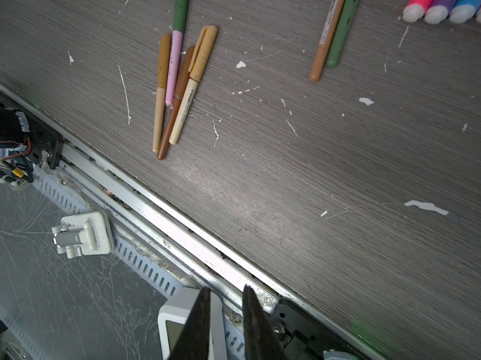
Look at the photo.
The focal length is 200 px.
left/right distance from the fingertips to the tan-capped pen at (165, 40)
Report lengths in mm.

Left: 74 mm.

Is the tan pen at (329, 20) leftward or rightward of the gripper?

Right.

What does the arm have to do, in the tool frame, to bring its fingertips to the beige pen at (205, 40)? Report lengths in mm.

Left: 23 mm / up: 119 mm / forward: 213 mm.

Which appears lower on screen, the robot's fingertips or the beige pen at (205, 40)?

The robot's fingertips.

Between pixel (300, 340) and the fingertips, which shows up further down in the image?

Pixel (300, 340).

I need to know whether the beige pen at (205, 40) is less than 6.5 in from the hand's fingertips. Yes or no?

No.

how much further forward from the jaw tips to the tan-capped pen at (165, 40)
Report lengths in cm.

23.5 cm.

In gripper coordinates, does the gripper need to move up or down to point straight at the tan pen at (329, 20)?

Up.

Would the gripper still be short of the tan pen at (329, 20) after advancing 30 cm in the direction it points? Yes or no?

No.

